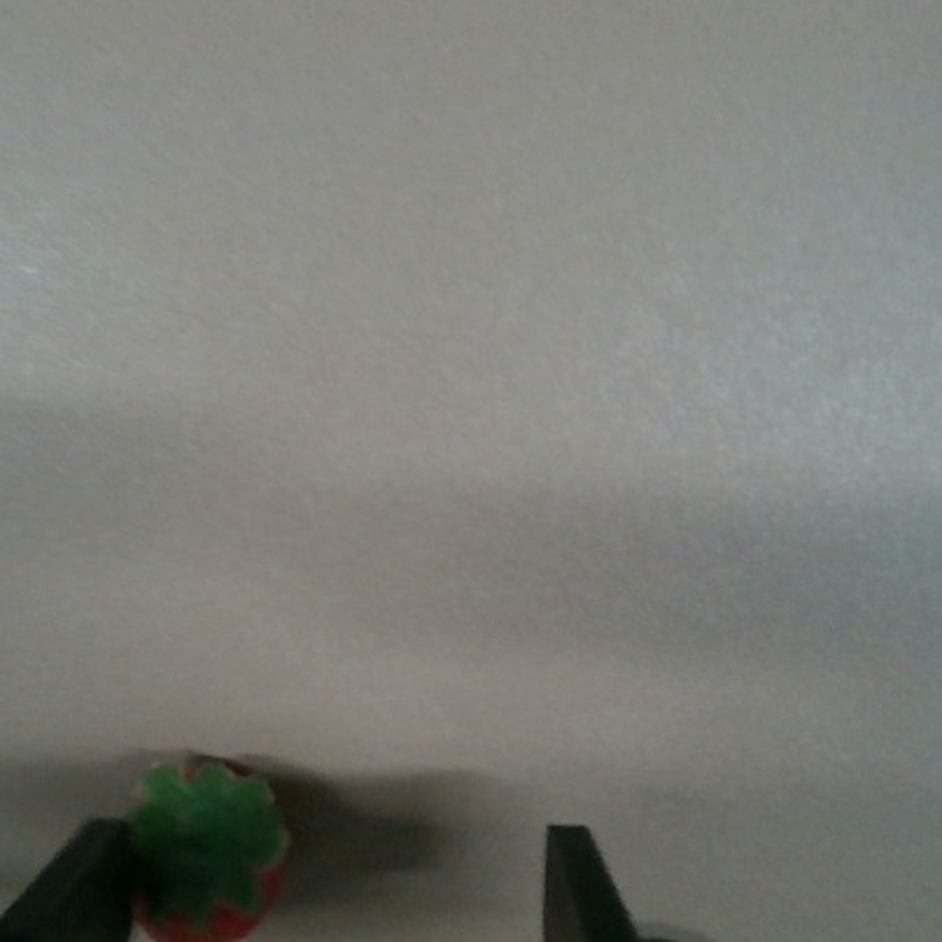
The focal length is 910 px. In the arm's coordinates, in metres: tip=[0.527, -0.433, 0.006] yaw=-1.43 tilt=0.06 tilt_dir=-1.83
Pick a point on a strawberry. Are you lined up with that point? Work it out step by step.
Strawberry: pixel (206, 856)
Where the gripper would land: (340, 866)
Gap right in the picture ≈ -0.021 m
Gap up in the picture ≈ 0.013 m
Picture right, in the arm's axes = (cos(yaw), sin(yaw)) = (cos(-1.43), sin(-1.43)) = (0.140, -0.990)
Picture up, in the arm's axes = (-sin(yaw), cos(yaw)) = (0.990, 0.140)
Move = gap right × picture right + gap up × picture up = -0.021 × (0.140, -0.990) + 0.013 × (0.990, 0.140) = (0.010, 0.023) m
Goal = tip + move = (0.527, -0.433) + (0.010, 0.023) = (0.537, -0.410) m
Length of the move = √(0.010² + 0.023²) = 0.025 m
Lined up (within 0.02 m)? 0.025 ≥ 0.02, so no
